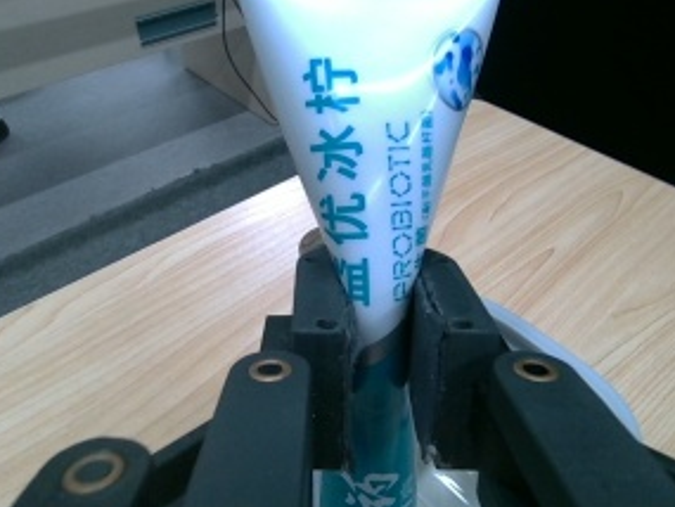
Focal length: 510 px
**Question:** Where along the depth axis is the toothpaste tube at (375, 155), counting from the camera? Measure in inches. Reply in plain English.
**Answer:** Around 3.1 in.

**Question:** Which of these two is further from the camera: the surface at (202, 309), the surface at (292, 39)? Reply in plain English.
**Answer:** The surface at (202, 309) is farther.

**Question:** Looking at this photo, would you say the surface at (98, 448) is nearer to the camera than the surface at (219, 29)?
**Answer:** Yes

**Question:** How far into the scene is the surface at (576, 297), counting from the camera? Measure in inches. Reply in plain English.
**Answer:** Roughly 12.8 in from the viewpoint.

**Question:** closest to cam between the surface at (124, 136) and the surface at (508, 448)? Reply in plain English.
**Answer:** The closer one is the surface at (508, 448).

